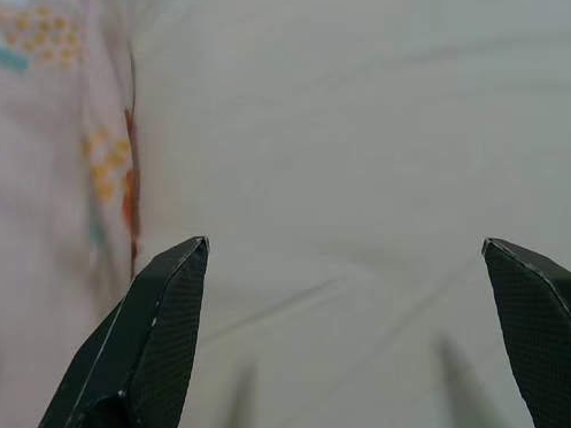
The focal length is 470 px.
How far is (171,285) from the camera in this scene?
89mm

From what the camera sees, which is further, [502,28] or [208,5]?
[208,5]

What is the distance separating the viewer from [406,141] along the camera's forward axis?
0.712 ft

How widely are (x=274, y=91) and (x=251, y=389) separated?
0.178m

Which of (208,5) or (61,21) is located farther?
(208,5)

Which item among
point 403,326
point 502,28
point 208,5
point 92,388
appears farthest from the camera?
point 208,5

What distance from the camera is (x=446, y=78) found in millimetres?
235

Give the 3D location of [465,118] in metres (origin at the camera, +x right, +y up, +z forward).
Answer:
(0.085, 0.045, 0.213)

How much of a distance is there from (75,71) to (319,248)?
18.1cm

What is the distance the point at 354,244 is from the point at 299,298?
3.2 cm

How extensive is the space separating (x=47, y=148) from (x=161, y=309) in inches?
6.99

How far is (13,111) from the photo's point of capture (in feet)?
0.744

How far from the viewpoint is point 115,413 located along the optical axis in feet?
0.228

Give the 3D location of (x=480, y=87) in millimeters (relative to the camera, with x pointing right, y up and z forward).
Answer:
(96, 62, 222)

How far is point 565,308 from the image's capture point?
0.254 feet

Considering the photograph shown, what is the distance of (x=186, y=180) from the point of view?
0.265m

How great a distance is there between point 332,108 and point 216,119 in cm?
7.9

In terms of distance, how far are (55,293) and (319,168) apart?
0.124m

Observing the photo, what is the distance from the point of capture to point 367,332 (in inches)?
6.97

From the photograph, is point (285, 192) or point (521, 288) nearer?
point (521, 288)

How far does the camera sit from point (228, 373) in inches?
7.30

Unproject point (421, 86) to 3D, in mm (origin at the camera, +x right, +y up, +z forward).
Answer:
(71, 67, 238)

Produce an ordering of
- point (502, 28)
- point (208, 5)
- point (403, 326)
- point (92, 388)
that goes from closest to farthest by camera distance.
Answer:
point (92, 388)
point (403, 326)
point (502, 28)
point (208, 5)
